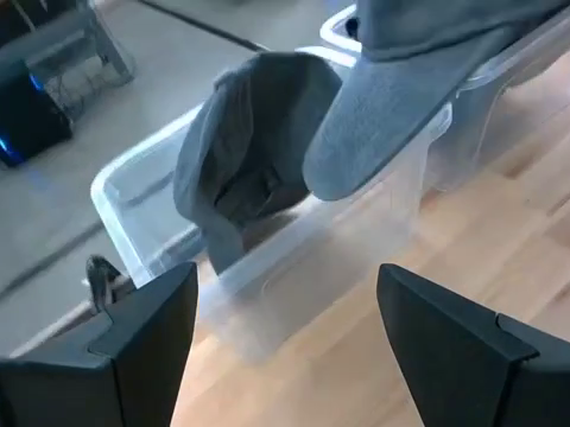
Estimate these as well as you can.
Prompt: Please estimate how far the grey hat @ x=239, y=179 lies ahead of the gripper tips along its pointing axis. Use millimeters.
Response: 249 mm.

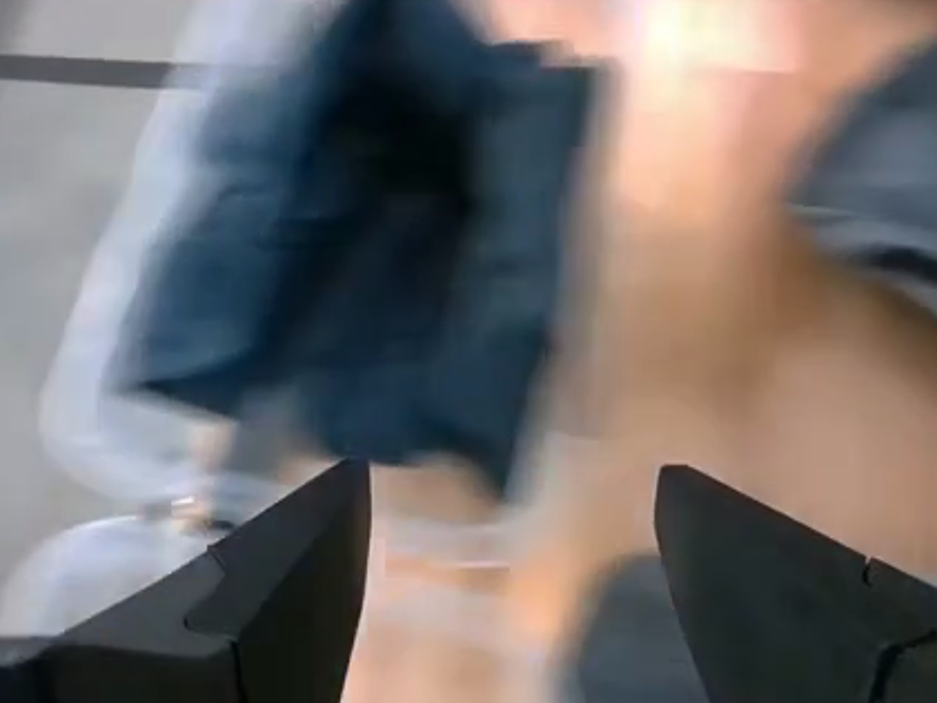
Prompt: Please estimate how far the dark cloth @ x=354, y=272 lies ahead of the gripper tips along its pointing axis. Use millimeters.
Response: 169 mm.

